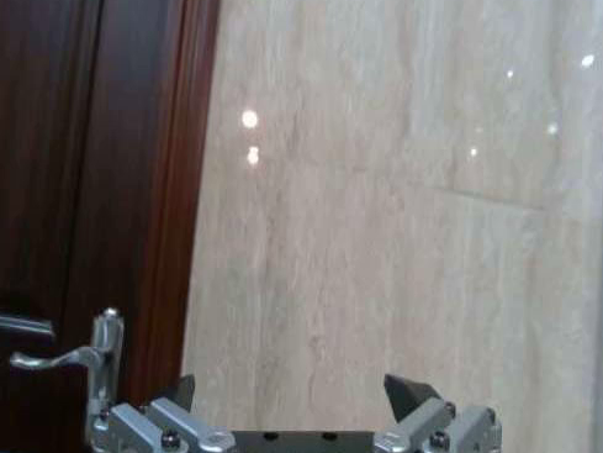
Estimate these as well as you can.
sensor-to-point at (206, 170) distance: 18.5 inches
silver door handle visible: yes
